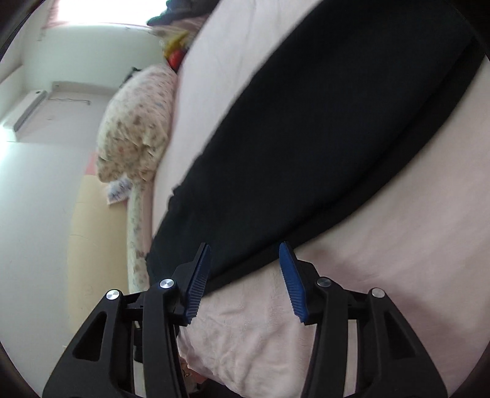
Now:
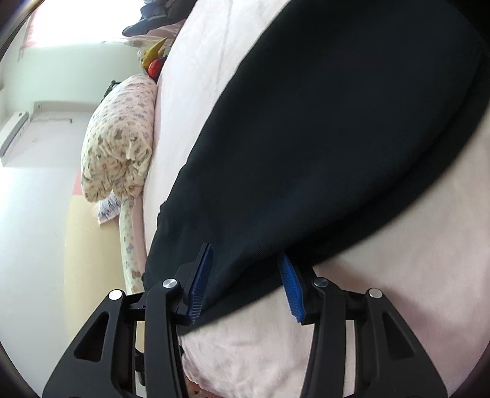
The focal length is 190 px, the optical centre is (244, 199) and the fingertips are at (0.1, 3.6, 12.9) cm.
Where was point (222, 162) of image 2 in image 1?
[233, 154]
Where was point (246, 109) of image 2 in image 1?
[257, 112]
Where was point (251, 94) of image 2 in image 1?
[262, 100]
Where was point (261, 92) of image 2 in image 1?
[270, 100]
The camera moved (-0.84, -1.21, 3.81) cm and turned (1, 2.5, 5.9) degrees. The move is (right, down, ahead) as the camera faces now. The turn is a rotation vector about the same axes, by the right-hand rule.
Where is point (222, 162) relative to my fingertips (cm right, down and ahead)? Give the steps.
In image 1: (233, 154)
Lens distortion: small
Without the rotation = (233, 154) rotated by (-1, -2.5, -5.9) degrees = (220, 159)
Shift in y = 159 - 162 = -3 px, too small to triangulate
Depth by eye: about 18.8 cm
Right of the camera = (x - centre x) * depth / focal length = (222 - 244) * 18.8 / 190 = -2.2 cm
Down from the camera = (y - centre y) * depth / focal length = (162 - 199) * 18.8 / 190 = -3.7 cm
From the fingertips = (right, down, depth) - fingertips = (-2.2, -3.7, 18.8) - (0.1, 3.6, 12.9) = (-2.3, -7.3, 5.9) cm
Between the fingers? no
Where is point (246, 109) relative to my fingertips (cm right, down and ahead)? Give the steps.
In image 1: (257, 112)
Lens distortion: small
Without the rotation = (257, 112) rotated by (-1, -2.5, -5.9) degrees = (240, 116)
Shift in y = 116 - 109 = 7 px, too small to triangulate
Depth by eye: about 15.6 cm
Right of the camera: about 0.2 cm
Down from the camera: about -8.0 cm
From the fingertips = (right, down, depth) - fingertips = (0.2, -8.0, 15.6) - (0.1, 3.6, 12.9) = (0.1, -11.6, 2.7) cm
Between the fingers? no
